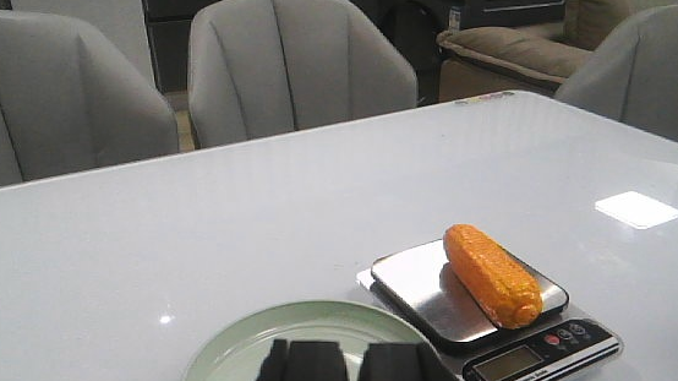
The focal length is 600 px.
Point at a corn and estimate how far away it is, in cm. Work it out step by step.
Pixel: (504, 289)
Endpoints: (468, 291), (512, 258)
Size in the image = sqrt((512 - 468)**2 + (291 - 258)**2) = 55 px
Actual size ~ 4.6 cm
Depth = focal length * actual size / size in the image = 600 * 4.6 / 55 = 50.2 cm
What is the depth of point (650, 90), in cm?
113.9
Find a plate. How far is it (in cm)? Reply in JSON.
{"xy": [222, 374], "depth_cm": 47.2}
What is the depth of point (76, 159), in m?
1.07
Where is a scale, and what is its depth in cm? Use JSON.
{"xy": [507, 368], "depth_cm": 46.8}
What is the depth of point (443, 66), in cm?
201.5
